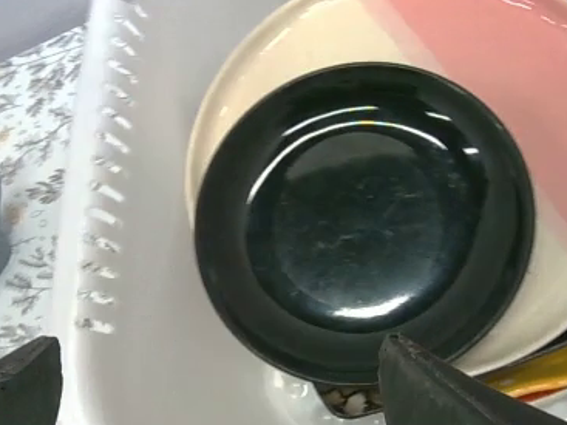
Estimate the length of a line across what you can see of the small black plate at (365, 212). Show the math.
True size ≈ 14.8 cm
Edge pixels: (199, 268), (527, 174)
Apparent size = √((527 - 199)² + (268 - 174)²) = 341 px
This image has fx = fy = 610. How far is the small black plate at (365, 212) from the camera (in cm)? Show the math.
Distance from the camera = focal length · true size / apparent size = 610 · 14.8 / 341 = 26.5 cm
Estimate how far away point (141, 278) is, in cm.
27.6
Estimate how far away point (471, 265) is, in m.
0.253
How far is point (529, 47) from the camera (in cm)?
27.7
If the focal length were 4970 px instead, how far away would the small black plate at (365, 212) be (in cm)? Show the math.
Distance from the camera = focal length · true size / apparent size = 4970 · 14.8 / 341 = 215.7 cm
